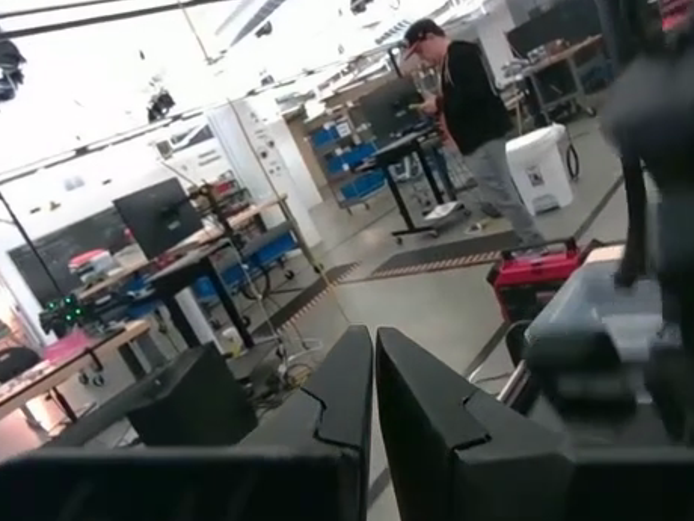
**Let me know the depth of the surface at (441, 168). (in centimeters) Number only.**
495.2

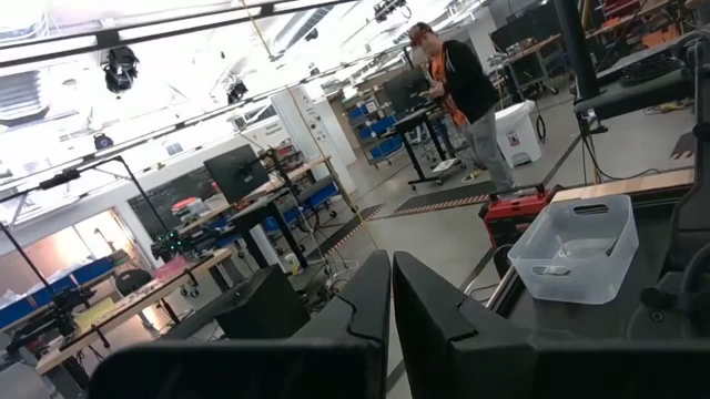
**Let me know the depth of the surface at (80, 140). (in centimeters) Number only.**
403.9

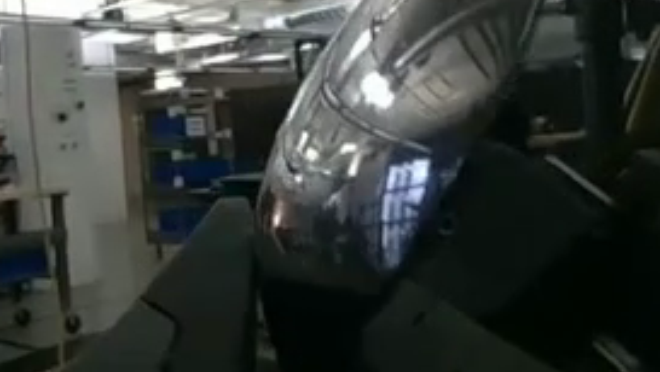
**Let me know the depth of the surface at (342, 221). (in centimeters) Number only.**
8.1

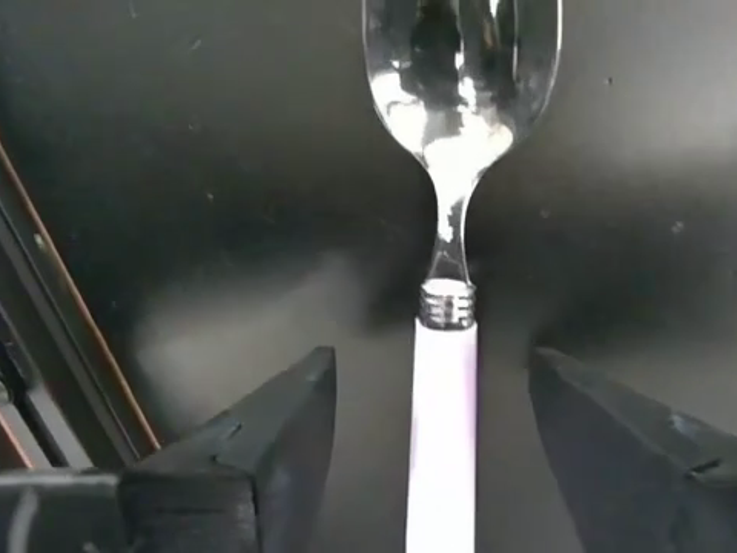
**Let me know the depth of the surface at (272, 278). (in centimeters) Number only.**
11.3

